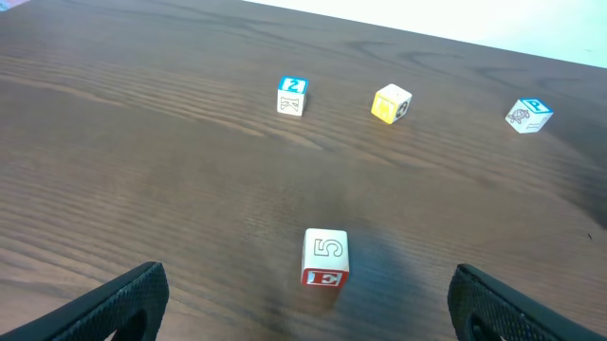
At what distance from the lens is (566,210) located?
0.29 meters

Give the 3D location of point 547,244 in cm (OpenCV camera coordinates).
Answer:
(21.0, 6.4, 26.5)

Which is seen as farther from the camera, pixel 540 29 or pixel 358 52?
pixel 540 29

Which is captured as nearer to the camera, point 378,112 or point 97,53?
point 378,112

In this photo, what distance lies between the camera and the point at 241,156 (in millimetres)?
300

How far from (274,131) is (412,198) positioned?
0.15m

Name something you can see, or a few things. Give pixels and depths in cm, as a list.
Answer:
- yellow block (391, 102): 34.0 cm
- blue-and-white block (528, 114): 35.3 cm

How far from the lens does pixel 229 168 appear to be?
289mm

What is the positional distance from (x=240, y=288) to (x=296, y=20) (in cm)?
46.5

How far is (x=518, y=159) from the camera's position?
337mm

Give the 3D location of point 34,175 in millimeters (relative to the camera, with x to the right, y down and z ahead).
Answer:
(-234, 4, 263)

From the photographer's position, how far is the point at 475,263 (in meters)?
0.25

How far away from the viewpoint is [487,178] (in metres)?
0.31

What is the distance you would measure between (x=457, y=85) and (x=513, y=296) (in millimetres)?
426

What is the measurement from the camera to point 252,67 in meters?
0.41

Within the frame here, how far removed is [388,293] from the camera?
223 mm

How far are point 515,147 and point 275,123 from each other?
10.85 inches

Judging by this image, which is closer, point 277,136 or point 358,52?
point 277,136
